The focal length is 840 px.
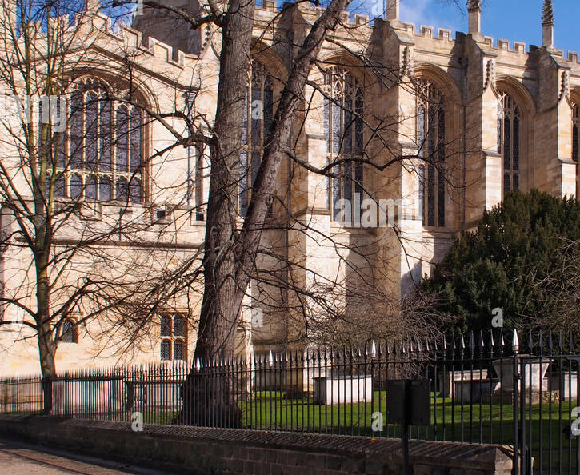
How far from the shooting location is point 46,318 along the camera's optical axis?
63.3ft

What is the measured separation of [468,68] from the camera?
109ft

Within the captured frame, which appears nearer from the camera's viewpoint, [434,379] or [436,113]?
[434,379]

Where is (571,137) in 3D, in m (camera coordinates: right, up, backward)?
(11.80, 4.23, -34.34)

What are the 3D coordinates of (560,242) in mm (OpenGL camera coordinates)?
(7908, -148, -23958)

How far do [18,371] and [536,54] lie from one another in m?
24.1

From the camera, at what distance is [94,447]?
1512 centimetres

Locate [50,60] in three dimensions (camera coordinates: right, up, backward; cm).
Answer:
(-559, 415, -2050)

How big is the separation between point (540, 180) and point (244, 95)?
78.7 feet

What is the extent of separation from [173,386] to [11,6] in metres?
13.3

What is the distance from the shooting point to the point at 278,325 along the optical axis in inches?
1101

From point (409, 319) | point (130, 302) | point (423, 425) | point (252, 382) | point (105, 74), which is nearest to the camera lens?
point (423, 425)

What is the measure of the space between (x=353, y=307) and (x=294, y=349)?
13.9ft

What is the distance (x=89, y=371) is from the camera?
73.7 ft

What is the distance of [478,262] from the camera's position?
24.1 metres

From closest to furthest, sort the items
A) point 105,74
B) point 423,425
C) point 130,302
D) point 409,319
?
point 423,425
point 130,302
point 409,319
point 105,74

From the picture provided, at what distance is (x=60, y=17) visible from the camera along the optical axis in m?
18.9

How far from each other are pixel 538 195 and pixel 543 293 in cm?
736

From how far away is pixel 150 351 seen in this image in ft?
78.7

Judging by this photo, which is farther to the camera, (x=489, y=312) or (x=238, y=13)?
(x=489, y=312)

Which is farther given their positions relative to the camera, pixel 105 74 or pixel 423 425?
pixel 105 74

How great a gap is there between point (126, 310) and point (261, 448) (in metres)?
6.66

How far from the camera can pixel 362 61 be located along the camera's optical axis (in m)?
12.9
